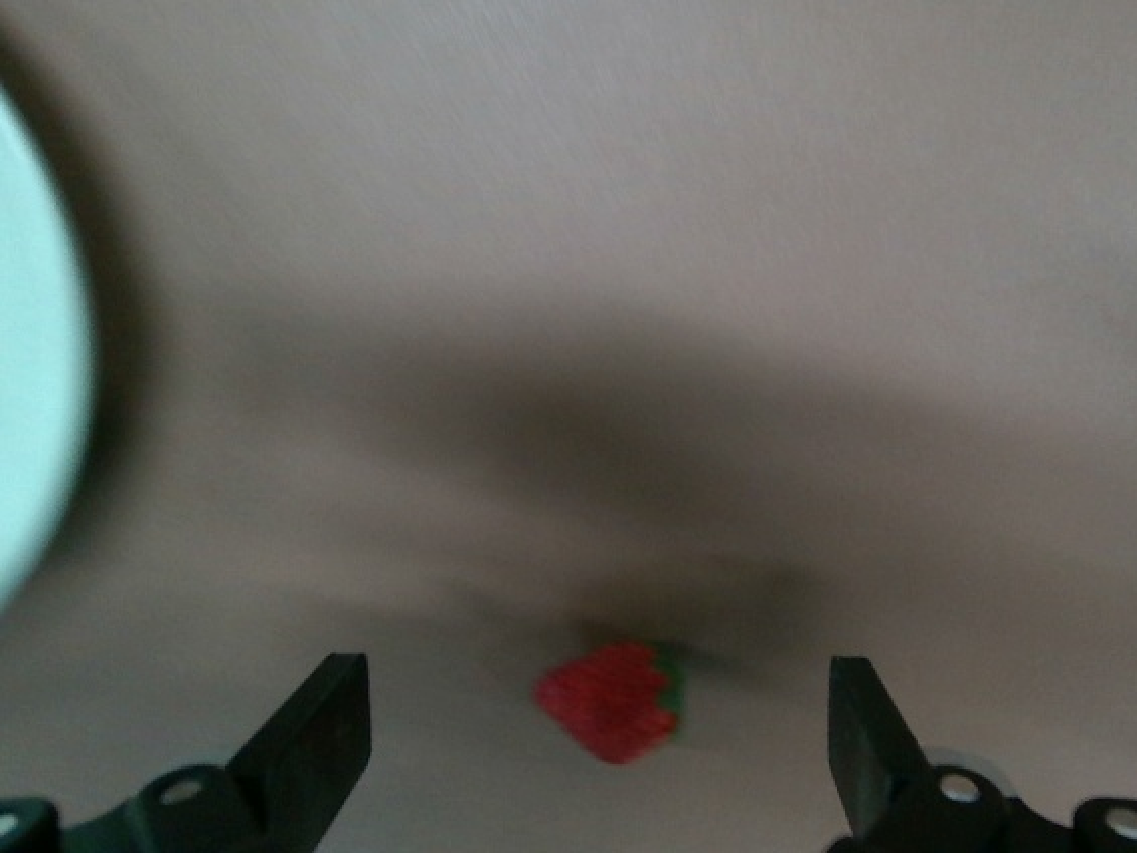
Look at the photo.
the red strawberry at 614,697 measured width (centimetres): 3.4
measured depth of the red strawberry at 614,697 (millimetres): 205
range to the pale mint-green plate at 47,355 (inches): 6.8
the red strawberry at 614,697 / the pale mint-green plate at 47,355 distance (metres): 0.157
